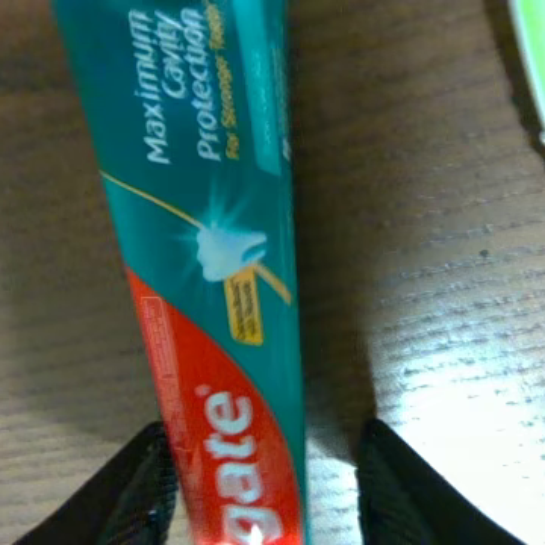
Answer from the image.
Which of the image's two halves, right or left, should you print if you want the toothpaste tube out of the print?
A: right
B: left
A
Would the left arm have the shorter reach to the toothpaste tube, if arms stood at the photo's left and right edges?
A: yes
B: no
A
